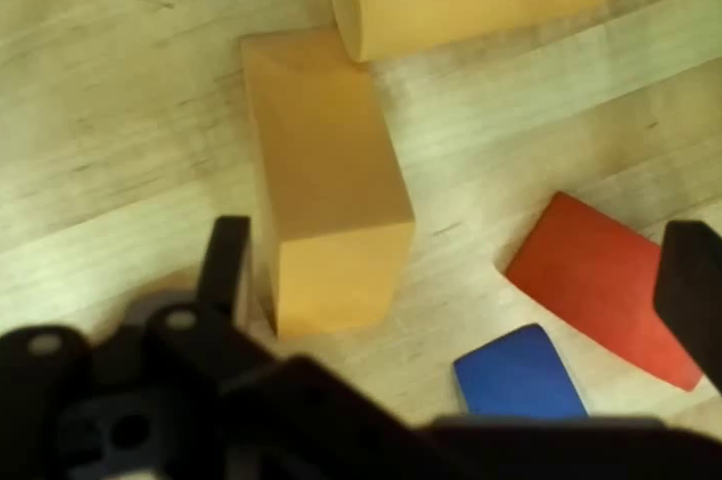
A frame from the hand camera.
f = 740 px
Query: If you were aiming the camera, would you swing it left or right to put the blue block at (510,375) dead centre?
Result: right
Query: Packing a shelf left to right in the order shown in the photo, does the blue block at (510,375) go in after or before the smooth orange rectangular block at (335,221)?
Result: after
